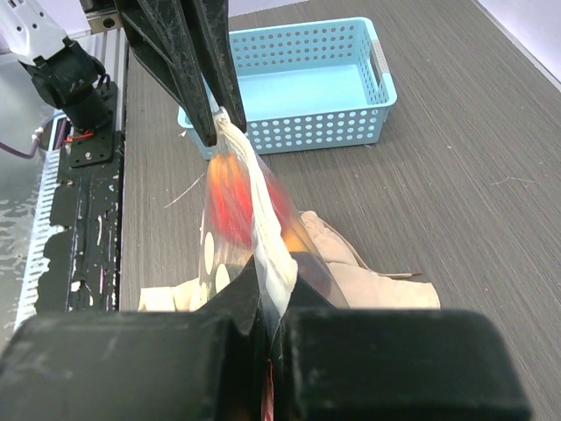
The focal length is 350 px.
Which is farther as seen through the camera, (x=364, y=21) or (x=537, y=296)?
(x=364, y=21)

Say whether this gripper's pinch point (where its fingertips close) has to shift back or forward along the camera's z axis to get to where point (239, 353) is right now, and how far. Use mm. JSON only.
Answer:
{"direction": "back", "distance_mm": 102}

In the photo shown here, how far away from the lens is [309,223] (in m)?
0.422

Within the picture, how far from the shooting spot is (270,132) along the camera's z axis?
1.578 feet

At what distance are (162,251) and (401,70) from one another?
499 mm

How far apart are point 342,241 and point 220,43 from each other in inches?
11.44

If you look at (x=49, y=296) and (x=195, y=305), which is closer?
(x=195, y=305)

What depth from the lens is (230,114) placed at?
0.554ft

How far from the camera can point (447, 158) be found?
49.4cm

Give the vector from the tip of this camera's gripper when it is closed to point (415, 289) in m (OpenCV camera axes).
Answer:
(0.160, 0.067, 0.236)

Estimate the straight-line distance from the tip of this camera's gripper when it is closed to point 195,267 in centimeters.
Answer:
31.7

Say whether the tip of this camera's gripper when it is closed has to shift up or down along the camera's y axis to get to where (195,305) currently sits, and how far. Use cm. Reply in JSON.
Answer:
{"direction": "down", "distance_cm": 8.3}

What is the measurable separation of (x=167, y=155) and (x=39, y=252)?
22.8 cm

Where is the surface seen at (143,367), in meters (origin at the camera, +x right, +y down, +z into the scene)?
(-0.012, 0.014, 0.031)

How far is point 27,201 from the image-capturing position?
526 millimetres

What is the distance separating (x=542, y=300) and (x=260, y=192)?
425 millimetres

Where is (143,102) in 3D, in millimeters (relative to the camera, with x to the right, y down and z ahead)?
(-241, -205, 624)

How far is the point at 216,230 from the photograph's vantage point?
219 mm

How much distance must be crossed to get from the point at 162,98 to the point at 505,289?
0.603 m

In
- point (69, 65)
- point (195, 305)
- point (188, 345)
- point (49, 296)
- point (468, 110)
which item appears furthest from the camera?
point (468, 110)

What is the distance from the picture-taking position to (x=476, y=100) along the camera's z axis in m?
0.546

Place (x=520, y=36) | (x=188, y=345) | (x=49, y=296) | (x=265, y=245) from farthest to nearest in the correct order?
(x=520, y=36), (x=49, y=296), (x=265, y=245), (x=188, y=345)

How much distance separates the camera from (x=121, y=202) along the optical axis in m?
0.517

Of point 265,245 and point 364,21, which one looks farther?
point 364,21

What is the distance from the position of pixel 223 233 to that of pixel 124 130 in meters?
0.476

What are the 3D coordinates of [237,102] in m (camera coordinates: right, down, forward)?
(-0.019, -0.054, 0.167)

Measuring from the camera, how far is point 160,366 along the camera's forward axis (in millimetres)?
32
